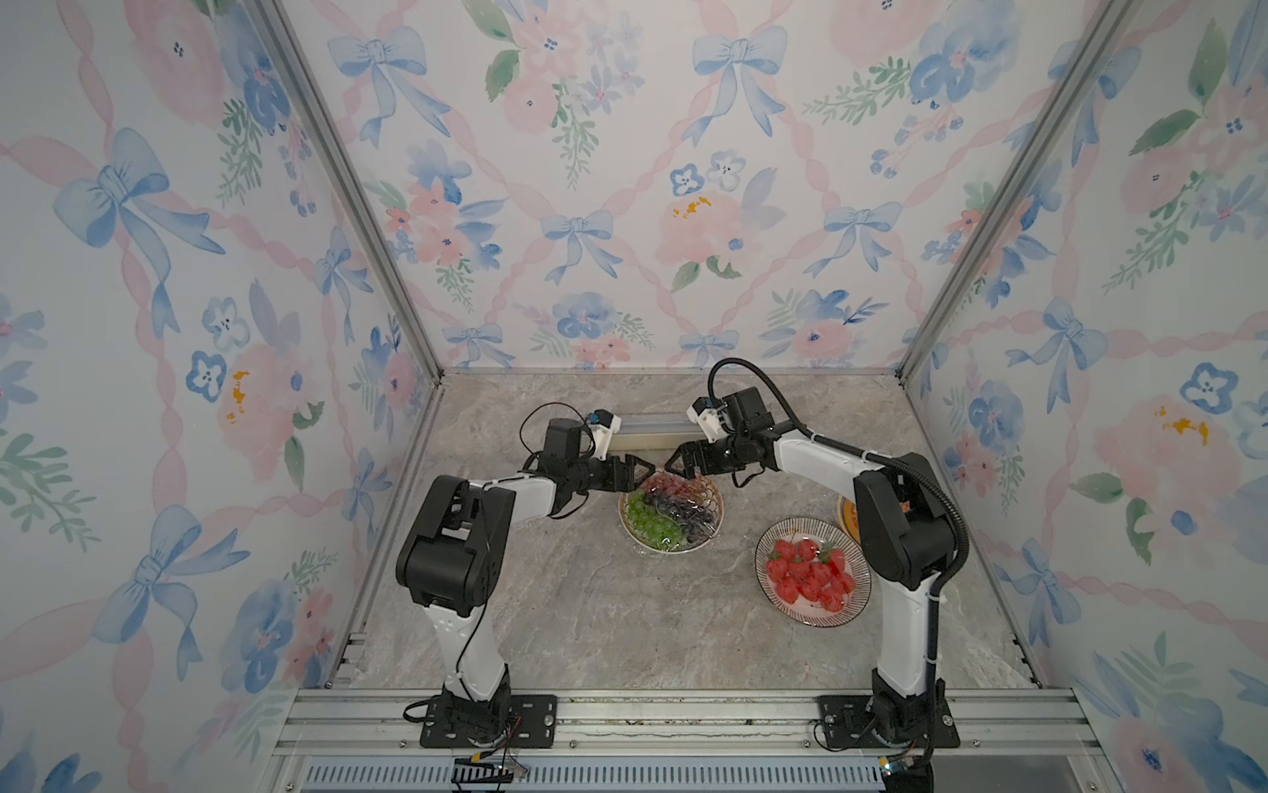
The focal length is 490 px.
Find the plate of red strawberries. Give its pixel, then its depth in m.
(813, 571), 0.871 m
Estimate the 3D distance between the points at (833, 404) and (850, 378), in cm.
10.7
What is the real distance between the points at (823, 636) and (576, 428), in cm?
54.9
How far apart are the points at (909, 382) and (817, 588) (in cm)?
68.7
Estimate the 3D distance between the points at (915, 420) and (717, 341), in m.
0.517
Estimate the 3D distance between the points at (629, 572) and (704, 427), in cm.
30.2
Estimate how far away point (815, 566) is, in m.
0.878
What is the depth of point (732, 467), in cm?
88.3
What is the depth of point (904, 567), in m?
0.542
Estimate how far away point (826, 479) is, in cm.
65.9
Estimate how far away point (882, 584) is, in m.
0.604
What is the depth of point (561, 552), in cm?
93.8
